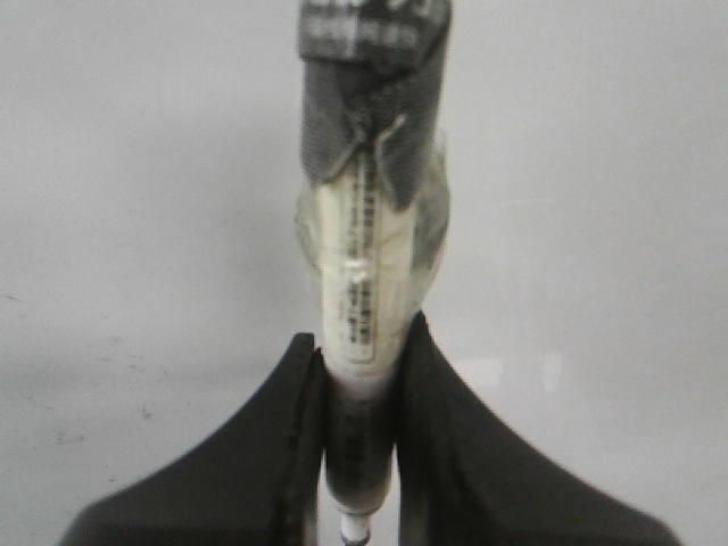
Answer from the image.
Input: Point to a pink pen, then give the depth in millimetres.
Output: The camera can't see the pink pen from here.
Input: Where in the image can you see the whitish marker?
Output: (361, 273)
